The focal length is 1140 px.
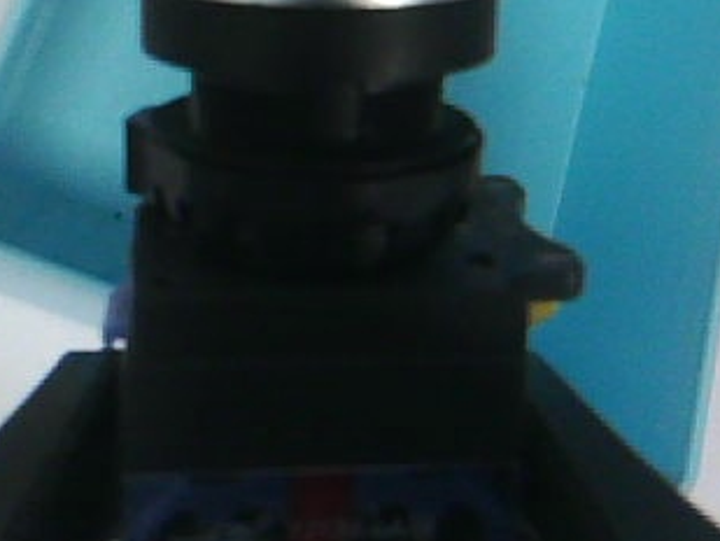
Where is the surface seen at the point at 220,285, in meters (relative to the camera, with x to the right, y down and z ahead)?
(-0.011, 0.001, 0.091)

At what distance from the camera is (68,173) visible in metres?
0.396

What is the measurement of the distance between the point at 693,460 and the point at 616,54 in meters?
0.186

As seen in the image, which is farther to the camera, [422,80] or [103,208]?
[103,208]

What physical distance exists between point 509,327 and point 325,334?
1.5 centimetres

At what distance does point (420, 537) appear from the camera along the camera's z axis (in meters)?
0.098

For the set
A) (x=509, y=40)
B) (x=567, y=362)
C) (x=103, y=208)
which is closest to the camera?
(x=103, y=208)

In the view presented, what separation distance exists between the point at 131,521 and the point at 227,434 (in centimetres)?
1.1

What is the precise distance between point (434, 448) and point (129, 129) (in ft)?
0.124

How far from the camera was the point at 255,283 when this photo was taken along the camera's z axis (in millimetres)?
92

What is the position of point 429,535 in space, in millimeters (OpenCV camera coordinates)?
(6, 22, 98)

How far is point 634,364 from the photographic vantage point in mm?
396

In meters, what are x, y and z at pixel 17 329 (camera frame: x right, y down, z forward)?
(-0.116, 0.020, 0.388)

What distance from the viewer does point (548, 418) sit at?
0.100m

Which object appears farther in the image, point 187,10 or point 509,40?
point 509,40

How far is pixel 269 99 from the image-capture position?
9.0 cm

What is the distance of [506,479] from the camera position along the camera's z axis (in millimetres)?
100

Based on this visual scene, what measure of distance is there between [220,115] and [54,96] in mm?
324

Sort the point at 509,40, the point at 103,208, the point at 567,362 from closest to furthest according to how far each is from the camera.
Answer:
1. the point at 103,208
2. the point at 567,362
3. the point at 509,40

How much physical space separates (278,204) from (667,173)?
0.349 meters

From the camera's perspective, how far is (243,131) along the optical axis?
0.301ft

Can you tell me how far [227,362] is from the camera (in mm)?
92

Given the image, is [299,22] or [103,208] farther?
[103,208]
